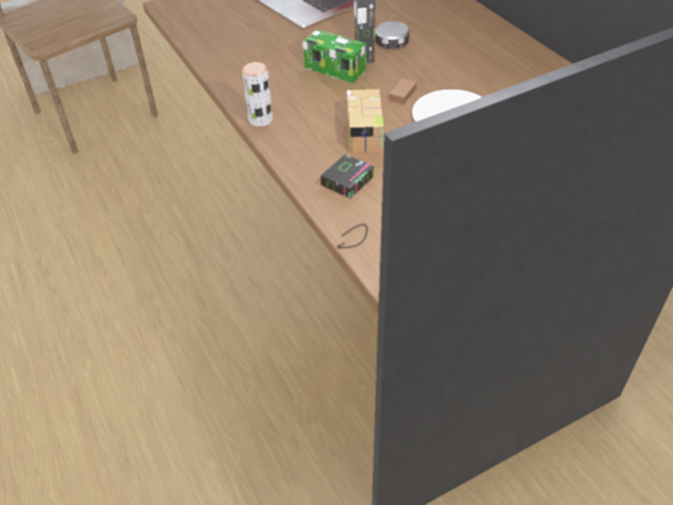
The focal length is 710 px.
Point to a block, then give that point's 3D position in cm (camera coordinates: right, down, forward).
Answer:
(403, 91), at (15.0, -36.3, 161.3)

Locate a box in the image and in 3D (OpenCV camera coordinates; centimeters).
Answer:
(348, 175), at (2.2, -15.1, 140.0)

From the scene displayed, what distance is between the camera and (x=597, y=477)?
1.888 metres

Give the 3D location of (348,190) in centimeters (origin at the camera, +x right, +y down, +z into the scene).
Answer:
(2.2, -12.0, 138.0)

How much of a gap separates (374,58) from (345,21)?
0.218 m

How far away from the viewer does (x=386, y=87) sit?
1.660m

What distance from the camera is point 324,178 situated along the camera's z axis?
140.1 centimetres

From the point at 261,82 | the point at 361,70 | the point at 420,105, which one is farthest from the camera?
the point at 361,70

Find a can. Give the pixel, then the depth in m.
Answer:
(392, 35), 1.755 m

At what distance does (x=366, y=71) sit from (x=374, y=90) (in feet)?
0.647

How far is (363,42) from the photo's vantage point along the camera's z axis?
5.448 ft

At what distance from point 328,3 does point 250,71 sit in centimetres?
56.3

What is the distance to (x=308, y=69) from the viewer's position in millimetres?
1721

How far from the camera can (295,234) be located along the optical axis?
2.542m

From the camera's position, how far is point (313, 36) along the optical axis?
5.532 feet

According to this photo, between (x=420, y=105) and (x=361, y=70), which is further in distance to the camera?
(x=361, y=70)

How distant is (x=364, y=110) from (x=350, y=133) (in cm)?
6.6

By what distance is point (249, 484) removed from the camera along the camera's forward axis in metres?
1.887

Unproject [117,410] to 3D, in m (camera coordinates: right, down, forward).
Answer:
(-0.637, 0.459, 2.051)

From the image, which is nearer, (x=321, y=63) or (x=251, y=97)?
(x=251, y=97)
